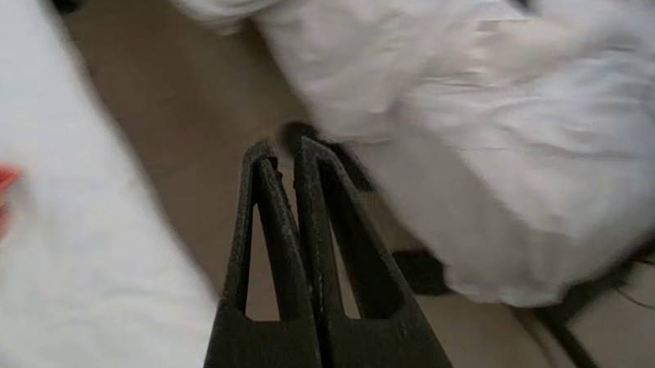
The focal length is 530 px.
Is it the point at (x=435, y=30) or the point at (x=172, y=57) that's farther from the camera?
Answer:
the point at (x=172, y=57)
Please report the distance between the lens and the point at (x=398, y=106).
Answer:
about 90.0 centimeters
Is distance camera to the point at (x=154, y=23) smaller than 99 centimeters? Return a boolean.
Answer:
false
